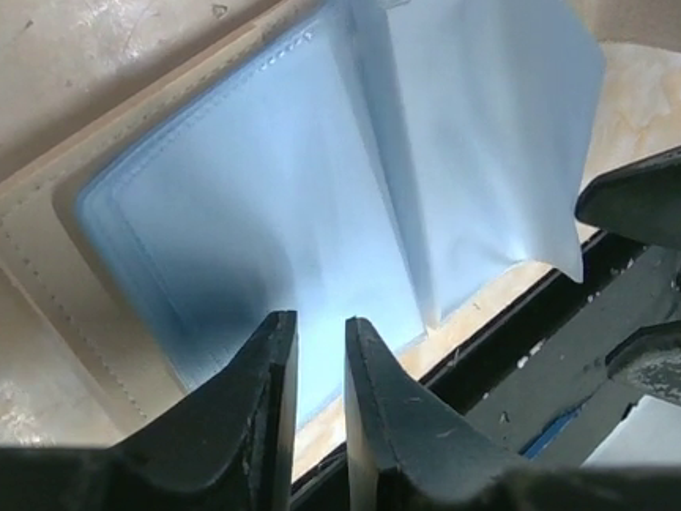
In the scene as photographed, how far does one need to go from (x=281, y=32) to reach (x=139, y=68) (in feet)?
0.093

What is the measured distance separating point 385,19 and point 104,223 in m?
0.068

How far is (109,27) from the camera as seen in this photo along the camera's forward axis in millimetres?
108

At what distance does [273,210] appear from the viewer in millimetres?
138

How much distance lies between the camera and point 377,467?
7.1 cm

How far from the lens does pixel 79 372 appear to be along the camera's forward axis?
13.1 centimetres

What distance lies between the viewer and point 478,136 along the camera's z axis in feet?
0.555

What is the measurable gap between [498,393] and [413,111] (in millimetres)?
148

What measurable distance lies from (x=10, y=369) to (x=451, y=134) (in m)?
0.108

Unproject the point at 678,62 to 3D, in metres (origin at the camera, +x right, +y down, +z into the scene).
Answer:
(0.125, -0.072, 0.255)

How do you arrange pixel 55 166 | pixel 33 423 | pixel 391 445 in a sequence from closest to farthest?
pixel 391 445 → pixel 55 166 → pixel 33 423

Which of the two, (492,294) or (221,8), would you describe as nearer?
(221,8)

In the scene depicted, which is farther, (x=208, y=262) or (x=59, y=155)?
(x=208, y=262)

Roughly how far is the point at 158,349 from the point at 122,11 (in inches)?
2.55

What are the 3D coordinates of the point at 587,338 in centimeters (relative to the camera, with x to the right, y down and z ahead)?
(10.7, 3.6, 30.2)

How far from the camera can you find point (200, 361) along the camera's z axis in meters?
0.142

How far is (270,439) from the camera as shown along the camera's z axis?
8.9 centimetres

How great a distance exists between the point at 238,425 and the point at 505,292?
0.166 meters

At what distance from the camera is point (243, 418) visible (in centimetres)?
8.7

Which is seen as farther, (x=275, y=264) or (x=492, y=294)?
(x=492, y=294)

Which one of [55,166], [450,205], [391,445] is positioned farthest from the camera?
[450,205]

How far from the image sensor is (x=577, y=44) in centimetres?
17.5

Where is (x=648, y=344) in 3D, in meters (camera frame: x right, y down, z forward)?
(0.055, 0.016, 0.123)
